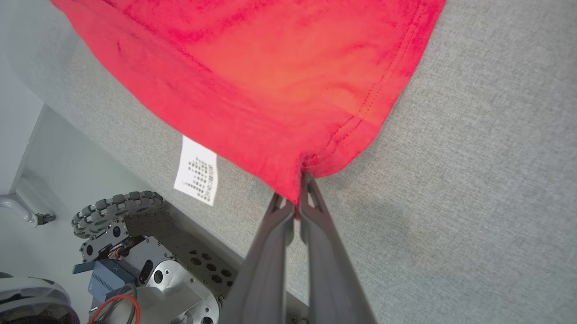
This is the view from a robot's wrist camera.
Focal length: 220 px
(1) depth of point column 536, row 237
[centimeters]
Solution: Estimated at 12.0 centimeters.
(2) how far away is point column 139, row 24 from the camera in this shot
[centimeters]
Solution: 20.9 centimeters.
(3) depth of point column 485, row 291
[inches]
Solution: The depth is 5.1 inches.
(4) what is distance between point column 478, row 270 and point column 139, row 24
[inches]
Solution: Around 13.3 inches, point to point.
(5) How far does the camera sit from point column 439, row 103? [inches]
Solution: Estimated at 5.5 inches.
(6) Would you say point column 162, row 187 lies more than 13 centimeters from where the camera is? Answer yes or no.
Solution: yes
